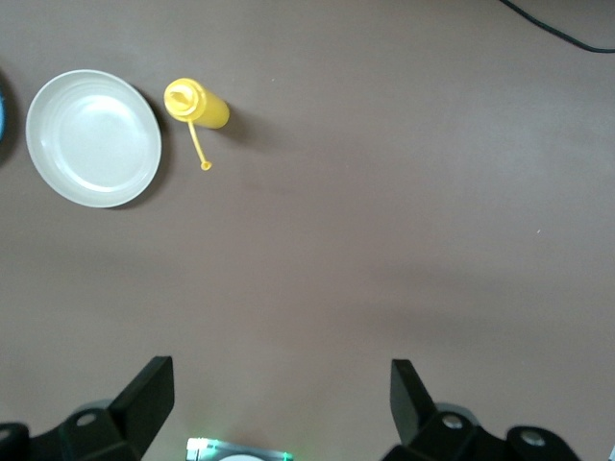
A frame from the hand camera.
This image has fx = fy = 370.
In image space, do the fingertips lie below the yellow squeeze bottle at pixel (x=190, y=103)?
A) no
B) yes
B) yes

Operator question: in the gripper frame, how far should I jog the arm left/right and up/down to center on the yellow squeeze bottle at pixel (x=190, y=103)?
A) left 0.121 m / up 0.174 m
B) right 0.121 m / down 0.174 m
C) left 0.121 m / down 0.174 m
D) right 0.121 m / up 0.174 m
A) left 0.121 m / up 0.174 m

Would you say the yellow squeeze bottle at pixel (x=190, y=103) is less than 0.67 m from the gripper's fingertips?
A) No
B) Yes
B) Yes

